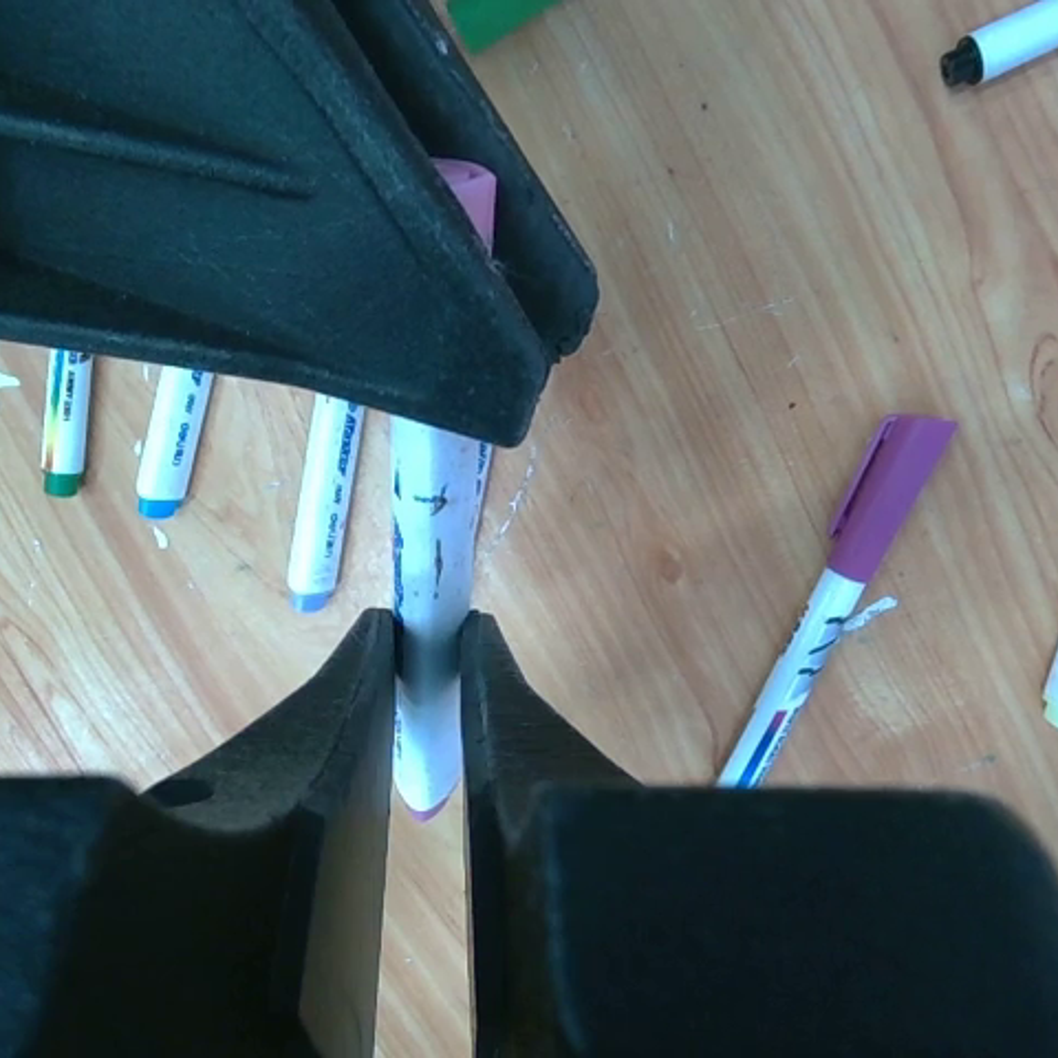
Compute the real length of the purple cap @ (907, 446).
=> Roughly 0.039 meters.
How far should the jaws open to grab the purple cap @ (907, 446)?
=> Roughly 0.013 meters.
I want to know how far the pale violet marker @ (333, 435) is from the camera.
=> Roughly 0.216 meters.
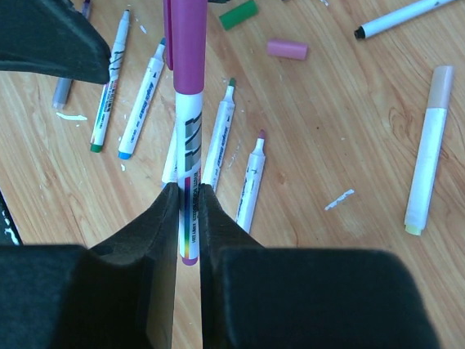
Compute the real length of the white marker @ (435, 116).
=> Roughly 0.122 meters.
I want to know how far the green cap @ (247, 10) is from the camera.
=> Roughly 0.253 meters.
